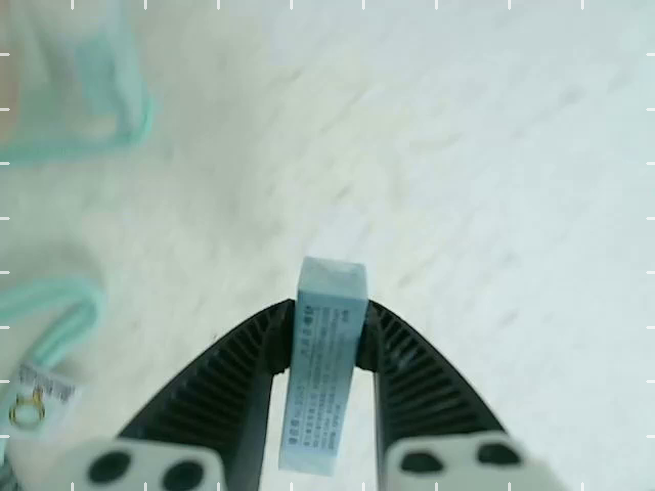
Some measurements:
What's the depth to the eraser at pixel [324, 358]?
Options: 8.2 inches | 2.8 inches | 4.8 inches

4.8 inches

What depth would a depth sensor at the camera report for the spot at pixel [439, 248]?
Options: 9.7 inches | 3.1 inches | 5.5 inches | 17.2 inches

9.7 inches

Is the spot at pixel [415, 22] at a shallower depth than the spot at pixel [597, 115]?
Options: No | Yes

Yes

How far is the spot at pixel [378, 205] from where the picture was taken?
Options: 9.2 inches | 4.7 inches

9.2 inches

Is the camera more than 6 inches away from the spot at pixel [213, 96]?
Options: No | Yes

Yes

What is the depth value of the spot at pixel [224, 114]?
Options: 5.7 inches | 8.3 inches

8.3 inches

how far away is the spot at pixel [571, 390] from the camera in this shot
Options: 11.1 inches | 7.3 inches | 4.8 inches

11.1 inches

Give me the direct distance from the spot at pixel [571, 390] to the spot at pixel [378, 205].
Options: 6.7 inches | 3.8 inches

6.7 inches

